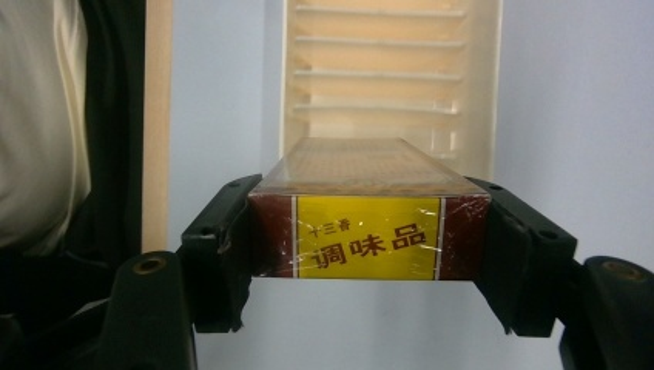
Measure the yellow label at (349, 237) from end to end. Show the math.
Physical span: about 3.4 cm
Opposite edges: (296, 237), (436, 239)
Apparent span = sqrt((436 - 296)^2 + (239 - 237)^2) = 140 px
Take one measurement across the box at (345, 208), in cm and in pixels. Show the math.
Physical span: about 5.7 cm
Opposite edges: (251, 206), (486, 211)
Apparent span = sqrt((486 - 251)^2 + (211 - 206)^2) = 235 px
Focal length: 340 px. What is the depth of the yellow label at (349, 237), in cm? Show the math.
Distance from the camera = focal length * physical span / apparent span = 340 * 3.4 / 140 = 8.3 cm
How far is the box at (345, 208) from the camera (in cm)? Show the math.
Distance from the camera = focal length * physical span / apparent span = 340 * 5.7 / 235 = 8.2 cm
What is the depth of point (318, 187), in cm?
8.7
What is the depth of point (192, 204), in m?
0.315
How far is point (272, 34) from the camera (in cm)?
30.3
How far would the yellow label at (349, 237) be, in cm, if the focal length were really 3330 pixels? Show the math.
Distance from the camera = focal length * physical span / apparent span = 3330 * 3.4 / 140 = 80.9 cm
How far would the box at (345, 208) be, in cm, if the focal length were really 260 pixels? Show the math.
Distance from the camera = focal length * physical span / apparent span = 260 * 5.7 / 235 = 6.3 cm
